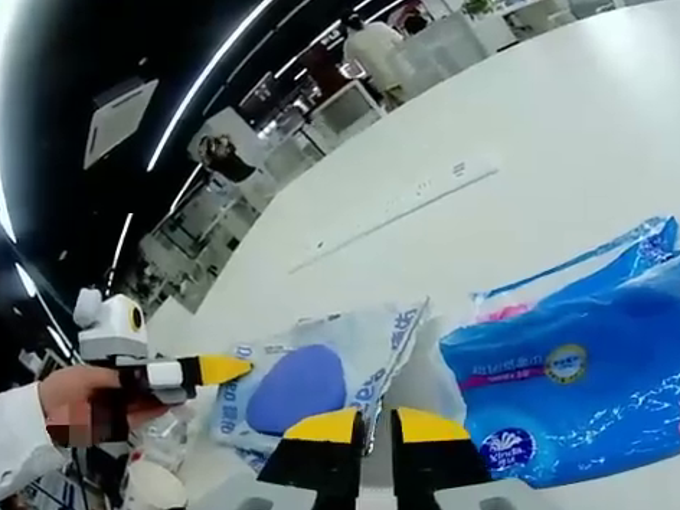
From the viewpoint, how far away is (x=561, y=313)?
0.283 ft

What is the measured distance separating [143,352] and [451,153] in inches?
16.11

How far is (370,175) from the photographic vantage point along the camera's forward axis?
18.78 inches

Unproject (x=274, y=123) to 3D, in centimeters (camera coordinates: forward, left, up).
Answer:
(345.2, 83.0, 162.3)

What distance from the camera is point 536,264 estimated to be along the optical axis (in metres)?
0.148

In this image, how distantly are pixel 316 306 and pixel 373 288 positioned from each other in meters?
0.074

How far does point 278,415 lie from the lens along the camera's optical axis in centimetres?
18.9

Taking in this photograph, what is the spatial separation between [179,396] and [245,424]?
0.071 meters

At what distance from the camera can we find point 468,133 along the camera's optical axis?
1.110 feet

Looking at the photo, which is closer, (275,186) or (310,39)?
(275,186)

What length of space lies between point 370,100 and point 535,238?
2.398 metres

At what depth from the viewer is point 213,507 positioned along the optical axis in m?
0.046

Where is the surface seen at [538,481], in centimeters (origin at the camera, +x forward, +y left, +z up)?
(7.1, -7.2, -8.4)

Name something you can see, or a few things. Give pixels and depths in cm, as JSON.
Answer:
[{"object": "pale tissue pack", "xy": [317, 369], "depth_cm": 19.0}, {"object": "bright blue tissue pack", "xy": [621, 362], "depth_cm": 7.1}]

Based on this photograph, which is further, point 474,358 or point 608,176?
point 608,176

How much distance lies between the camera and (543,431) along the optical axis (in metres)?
0.082

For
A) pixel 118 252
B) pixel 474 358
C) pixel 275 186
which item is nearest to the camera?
pixel 474 358

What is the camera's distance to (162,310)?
1.859 metres
